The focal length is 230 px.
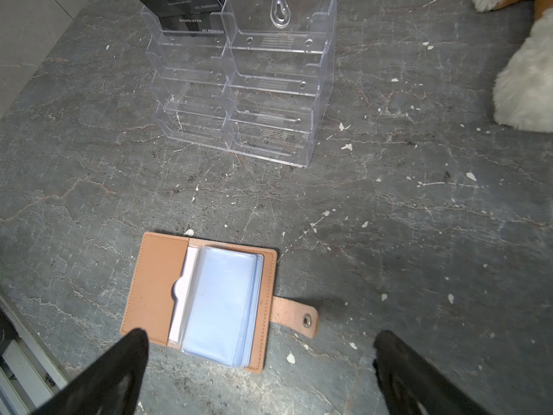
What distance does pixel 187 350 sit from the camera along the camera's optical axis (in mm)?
218

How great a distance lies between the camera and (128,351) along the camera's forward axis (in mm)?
74

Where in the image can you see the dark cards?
(188,9)

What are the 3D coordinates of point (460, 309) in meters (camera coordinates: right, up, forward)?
(0.150, -0.078, 0.199)

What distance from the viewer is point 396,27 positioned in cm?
28.4

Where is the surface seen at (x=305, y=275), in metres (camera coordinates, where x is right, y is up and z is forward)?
(0.027, -0.062, 0.228)

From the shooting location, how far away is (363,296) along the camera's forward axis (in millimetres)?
214

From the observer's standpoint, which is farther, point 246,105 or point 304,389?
point 246,105

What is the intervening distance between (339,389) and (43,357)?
0.335m

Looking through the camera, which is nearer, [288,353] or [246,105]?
[288,353]

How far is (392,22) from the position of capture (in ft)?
0.943

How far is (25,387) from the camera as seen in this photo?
25.1cm

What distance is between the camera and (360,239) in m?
0.228

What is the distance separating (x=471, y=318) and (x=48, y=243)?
0.484 meters

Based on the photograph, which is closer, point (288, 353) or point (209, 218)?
point (288, 353)

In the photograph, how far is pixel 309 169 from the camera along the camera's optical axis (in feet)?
0.843

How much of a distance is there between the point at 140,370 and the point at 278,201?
0.189 meters

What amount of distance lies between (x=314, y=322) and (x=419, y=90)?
0.807ft
